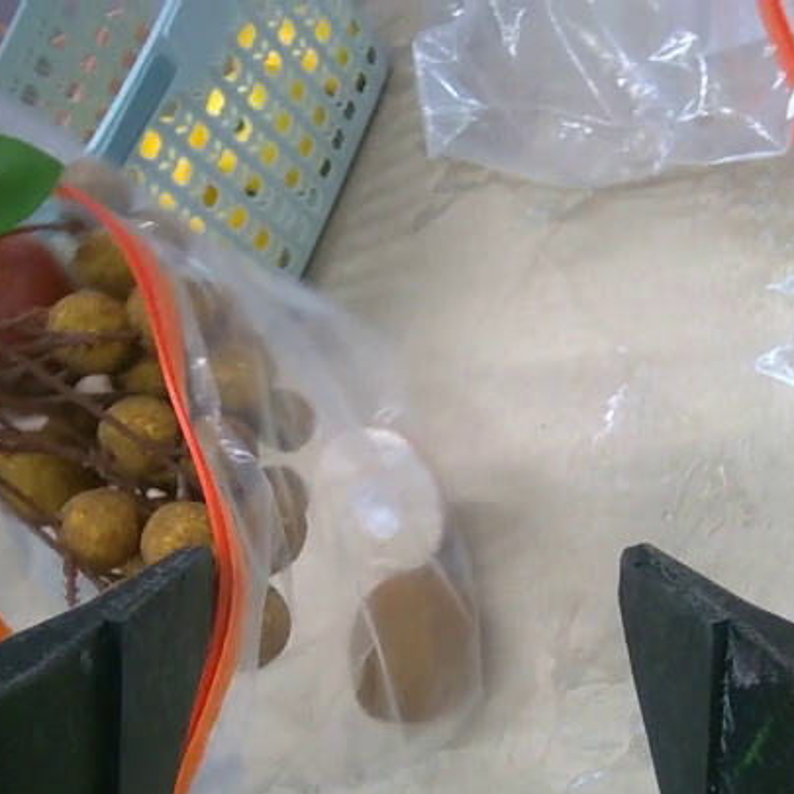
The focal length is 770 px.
> Which way, right or left, is the correct direction to pan the camera to centre the bag near <559, 93>?
Right.
> If the camera pans steadily, which direction, right or left, makes the bag near <559, 93> drop out of view soonest?
Left.
> Suppose the picture is rotated 270 degrees clockwise. Is the teal basket near <234, 106> then in the bottom or top half?
Bottom.
